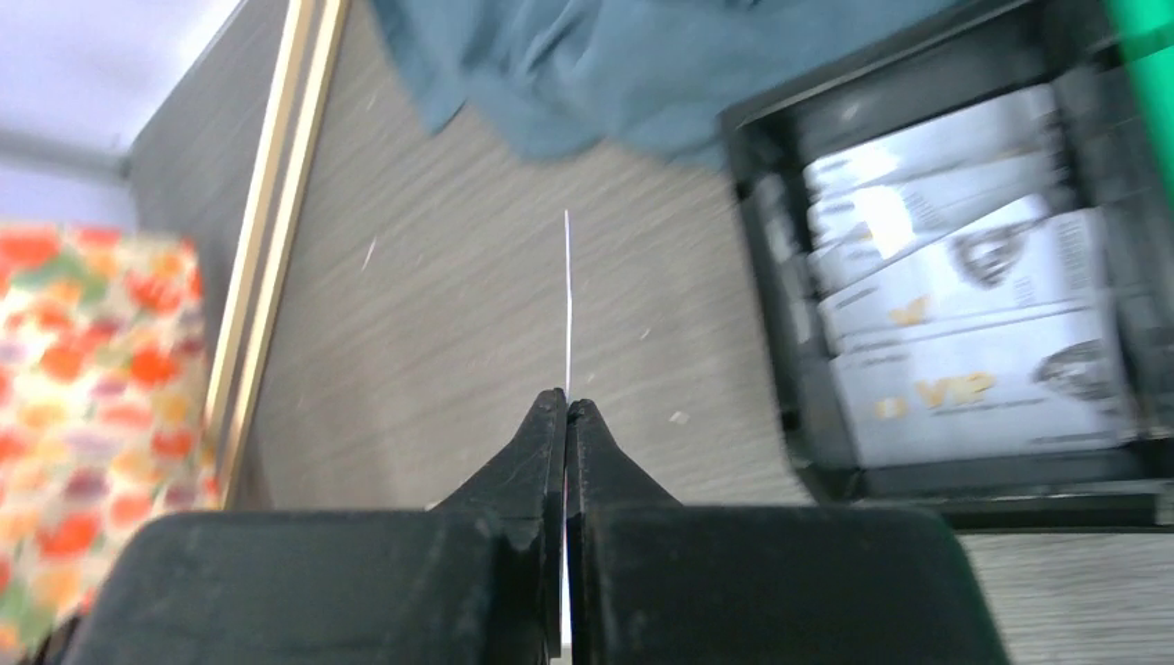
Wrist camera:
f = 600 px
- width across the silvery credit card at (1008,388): 52mm
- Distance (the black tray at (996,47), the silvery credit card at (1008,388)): 125mm
